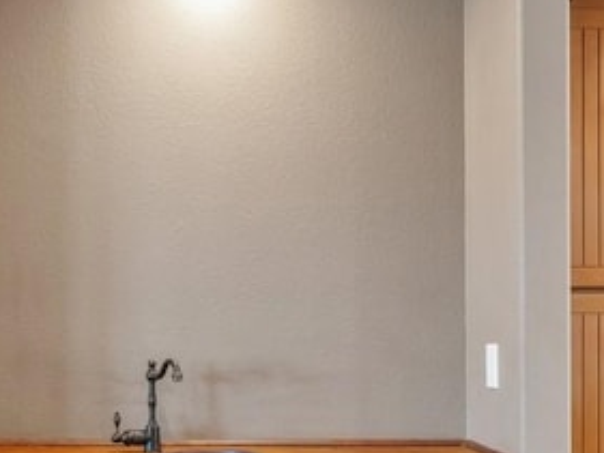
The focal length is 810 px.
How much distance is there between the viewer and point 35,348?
8.14ft

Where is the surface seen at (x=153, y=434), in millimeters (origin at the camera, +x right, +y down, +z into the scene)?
(-446, 627, 2344)

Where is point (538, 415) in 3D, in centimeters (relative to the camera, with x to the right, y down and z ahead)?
(61, 50, 214)

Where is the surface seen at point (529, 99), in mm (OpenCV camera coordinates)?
(582, -318, 2263)

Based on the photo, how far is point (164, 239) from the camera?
102 inches

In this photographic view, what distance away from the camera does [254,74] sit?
106 inches

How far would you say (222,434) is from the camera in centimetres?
252

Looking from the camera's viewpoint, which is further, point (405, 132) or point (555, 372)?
point (405, 132)

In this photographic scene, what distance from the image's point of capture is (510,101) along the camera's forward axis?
7.66ft

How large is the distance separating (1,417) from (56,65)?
115cm

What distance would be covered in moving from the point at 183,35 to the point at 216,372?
1.09 meters

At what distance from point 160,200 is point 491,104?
1.03 m

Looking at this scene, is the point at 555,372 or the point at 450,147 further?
the point at 450,147

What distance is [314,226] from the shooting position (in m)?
2.64

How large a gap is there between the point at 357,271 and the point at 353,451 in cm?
58

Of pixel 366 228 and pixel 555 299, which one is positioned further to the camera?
pixel 366 228

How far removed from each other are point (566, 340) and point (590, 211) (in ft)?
2.77

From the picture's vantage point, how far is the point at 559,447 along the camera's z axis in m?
2.14

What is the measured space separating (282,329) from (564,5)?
47.0 inches

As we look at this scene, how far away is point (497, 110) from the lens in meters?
2.44

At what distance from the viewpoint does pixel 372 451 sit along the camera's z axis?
2.46 metres
